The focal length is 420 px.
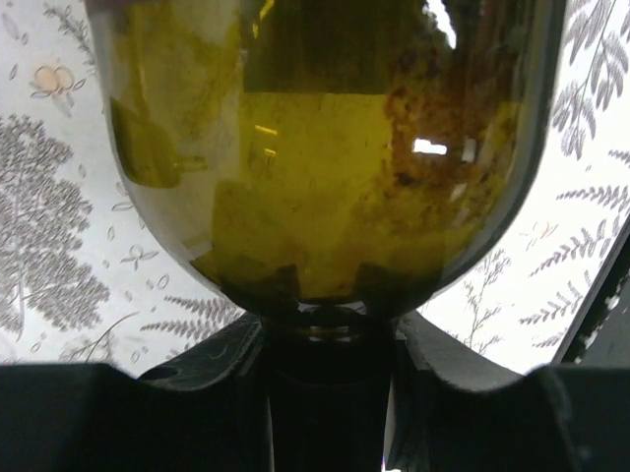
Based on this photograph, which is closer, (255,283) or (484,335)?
(255,283)

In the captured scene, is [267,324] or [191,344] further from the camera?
[191,344]

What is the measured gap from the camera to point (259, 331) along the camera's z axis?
0.324 ft

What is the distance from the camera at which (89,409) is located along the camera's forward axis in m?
0.034

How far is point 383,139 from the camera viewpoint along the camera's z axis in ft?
0.209

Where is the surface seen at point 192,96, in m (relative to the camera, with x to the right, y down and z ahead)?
(-0.018, -0.021, 0.065)

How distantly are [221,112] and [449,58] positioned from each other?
0.035 meters

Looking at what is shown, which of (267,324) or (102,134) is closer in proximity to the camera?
(267,324)

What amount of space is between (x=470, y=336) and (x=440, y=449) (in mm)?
178

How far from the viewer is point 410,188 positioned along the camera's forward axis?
0.068 metres

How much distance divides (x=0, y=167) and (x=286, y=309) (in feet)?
0.649

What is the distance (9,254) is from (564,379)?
0.268 metres

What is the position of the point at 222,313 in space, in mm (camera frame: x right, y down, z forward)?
(-50, 43, 237)

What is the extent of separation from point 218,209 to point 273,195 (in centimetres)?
1.0

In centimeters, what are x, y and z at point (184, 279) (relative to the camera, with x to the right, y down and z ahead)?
(-6.9, 2.3, 23.0)

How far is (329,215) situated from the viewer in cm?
6.9

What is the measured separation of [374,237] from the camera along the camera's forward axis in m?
0.071

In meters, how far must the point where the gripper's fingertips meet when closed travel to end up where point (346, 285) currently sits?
0.073

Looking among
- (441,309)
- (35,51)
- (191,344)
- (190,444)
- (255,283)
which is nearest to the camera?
(190,444)

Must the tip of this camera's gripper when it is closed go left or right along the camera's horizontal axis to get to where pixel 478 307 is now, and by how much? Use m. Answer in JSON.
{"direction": "right", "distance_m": 0.079}

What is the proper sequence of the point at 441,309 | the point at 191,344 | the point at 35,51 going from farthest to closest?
the point at 191,344
the point at 441,309
the point at 35,51

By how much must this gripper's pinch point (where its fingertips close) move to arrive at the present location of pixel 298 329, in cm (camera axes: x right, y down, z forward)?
(-1.1, -0.1, -6.0)

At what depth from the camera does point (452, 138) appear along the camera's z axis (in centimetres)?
6.6

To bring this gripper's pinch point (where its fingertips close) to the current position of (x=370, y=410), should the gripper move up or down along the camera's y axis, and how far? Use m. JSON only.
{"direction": "down", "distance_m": 0.021}

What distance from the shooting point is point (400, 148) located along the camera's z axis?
6.5 cm

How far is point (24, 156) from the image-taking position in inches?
8.13

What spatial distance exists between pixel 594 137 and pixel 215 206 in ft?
0.584
